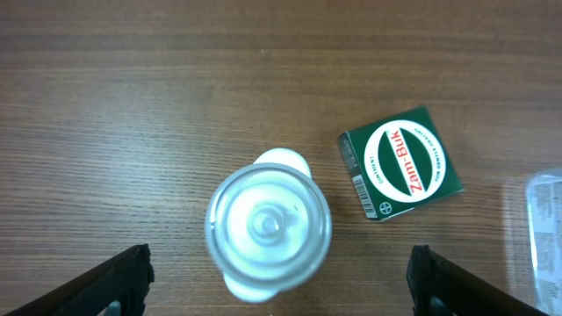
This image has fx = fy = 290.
How far must the end effector move forward until its tips are level with the green box located at (402, 172)? Use cm. Digits only. 9.5
does the gripper's pointing line pass within 5cm of the green box located at (402, 172) no
Where along the depth axis is the container located at (256, 258), counting from the camera? Use cm. Digits only. 9.9
